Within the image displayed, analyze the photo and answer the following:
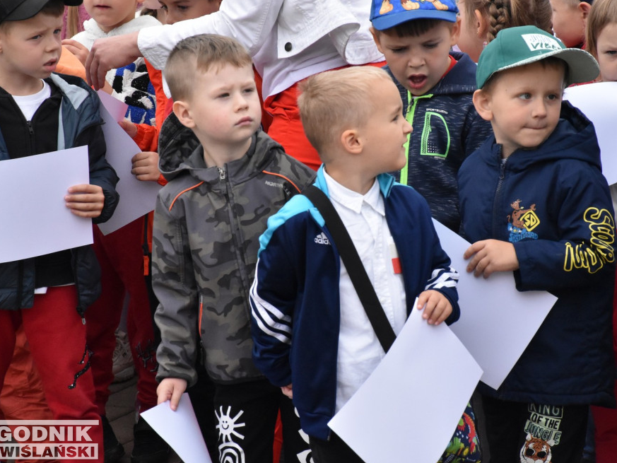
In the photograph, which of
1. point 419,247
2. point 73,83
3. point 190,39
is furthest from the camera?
point 73,83

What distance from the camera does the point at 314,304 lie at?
471cm

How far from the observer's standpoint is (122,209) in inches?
279

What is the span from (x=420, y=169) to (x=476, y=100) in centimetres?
57

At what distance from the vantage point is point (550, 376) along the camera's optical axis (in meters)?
5.17

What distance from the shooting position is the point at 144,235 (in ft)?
24.6

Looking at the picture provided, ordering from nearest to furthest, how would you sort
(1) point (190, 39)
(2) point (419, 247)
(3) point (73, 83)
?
(2) point (419, 247) < (1) point (190, 39) < (3) point (73, 83)

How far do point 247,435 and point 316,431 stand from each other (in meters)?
0.69

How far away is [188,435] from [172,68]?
1291 mm

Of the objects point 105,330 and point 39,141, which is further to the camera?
point 105,330

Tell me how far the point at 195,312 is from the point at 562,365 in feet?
4.18

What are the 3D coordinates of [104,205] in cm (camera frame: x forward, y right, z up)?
(654, -82, 10)

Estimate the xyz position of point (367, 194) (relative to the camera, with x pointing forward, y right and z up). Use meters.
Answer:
(4.91, 0.18, 0.11)

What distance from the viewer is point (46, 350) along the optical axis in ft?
21.2

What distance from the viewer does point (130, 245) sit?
25.3ft

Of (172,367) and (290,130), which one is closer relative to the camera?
(172,367)

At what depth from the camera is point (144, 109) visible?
8.24 meters

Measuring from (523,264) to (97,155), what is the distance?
238 cm

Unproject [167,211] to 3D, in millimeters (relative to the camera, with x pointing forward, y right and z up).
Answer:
(5474, -472, 69)

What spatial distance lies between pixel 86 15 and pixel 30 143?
24.9 ft

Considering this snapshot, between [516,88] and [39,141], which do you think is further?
[39,141]

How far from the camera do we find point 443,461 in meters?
4.95

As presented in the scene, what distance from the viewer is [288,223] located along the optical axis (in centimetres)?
474
